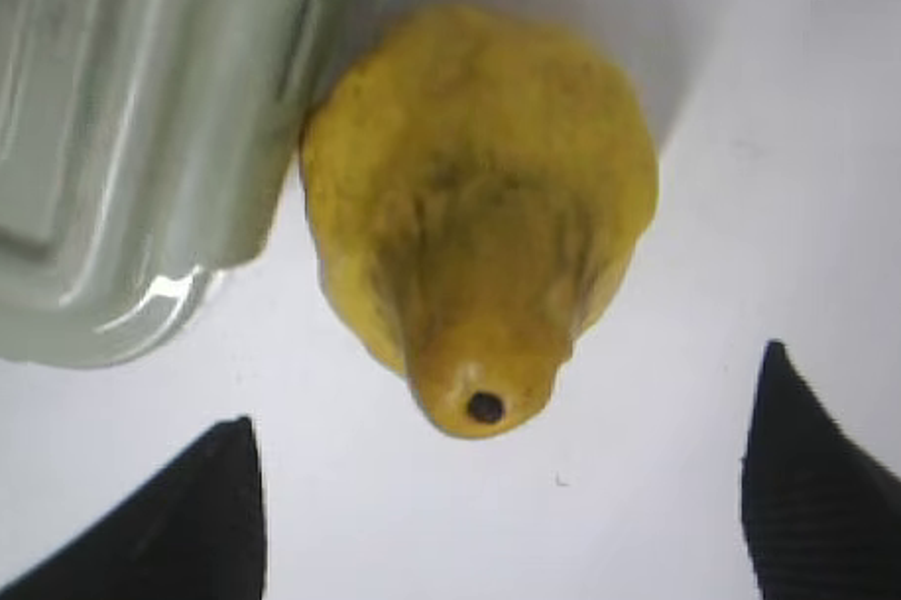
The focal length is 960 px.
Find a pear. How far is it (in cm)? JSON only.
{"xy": [477, 219], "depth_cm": 15.5}
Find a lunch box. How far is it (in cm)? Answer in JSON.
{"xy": [83, 79], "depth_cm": 15.8}
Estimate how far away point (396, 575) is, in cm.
26.1
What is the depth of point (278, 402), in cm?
24.4
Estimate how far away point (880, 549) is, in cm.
9.2
